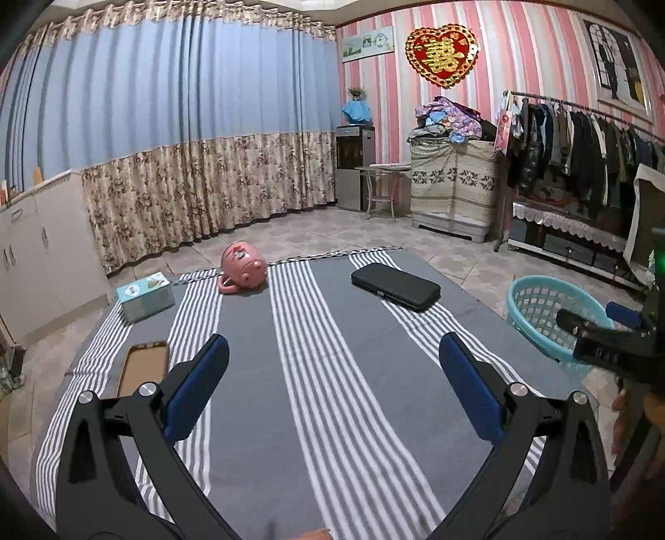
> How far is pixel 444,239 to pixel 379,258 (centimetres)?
roughly 175.3 centimetres
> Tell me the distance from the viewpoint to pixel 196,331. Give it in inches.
That's 13.7 inches.
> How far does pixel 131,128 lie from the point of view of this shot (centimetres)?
Somewhere near 142.4 centimetres.
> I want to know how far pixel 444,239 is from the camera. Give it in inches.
About 81.6 inches.
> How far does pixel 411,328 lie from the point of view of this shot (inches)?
About 13.8 inches.
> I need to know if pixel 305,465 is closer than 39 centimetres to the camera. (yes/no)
Yes
